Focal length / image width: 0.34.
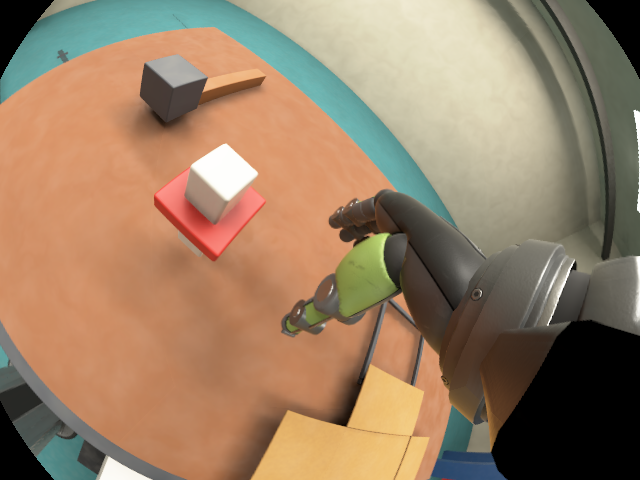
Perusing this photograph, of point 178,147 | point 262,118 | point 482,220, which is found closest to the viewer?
point 178,147

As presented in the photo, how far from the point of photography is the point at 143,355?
12.8 centimetres

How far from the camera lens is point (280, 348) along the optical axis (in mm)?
217

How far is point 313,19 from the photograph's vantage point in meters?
2.50

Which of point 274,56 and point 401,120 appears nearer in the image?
point 274,56

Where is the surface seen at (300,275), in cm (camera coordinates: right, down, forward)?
(-2.5, 4.5, 26.9)

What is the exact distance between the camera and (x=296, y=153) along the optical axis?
347 millimetres

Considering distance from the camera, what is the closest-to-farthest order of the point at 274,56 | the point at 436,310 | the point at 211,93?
1. the point at 436,310
2. the point at 211,93
3. the point at 274,56

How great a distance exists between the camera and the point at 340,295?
0.327ft

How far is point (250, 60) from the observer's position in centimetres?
37.4

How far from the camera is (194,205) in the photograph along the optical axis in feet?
0.36

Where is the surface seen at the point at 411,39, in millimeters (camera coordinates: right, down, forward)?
(1547, -3390, 2283)

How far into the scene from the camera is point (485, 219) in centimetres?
401.9

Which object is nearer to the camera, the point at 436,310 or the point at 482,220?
the point at 436,310

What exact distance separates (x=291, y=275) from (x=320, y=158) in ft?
0.77

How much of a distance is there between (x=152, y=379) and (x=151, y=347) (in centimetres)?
3.1

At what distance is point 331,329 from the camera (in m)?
0.27

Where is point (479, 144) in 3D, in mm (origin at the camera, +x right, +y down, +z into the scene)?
(3060, -1832, 3062)

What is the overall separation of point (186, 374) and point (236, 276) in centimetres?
11.7

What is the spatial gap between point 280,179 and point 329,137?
20.4 cm

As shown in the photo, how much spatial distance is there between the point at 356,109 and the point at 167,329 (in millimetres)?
3715

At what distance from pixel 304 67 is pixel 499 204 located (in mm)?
4763

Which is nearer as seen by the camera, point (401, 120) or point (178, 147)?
point (178, 147)
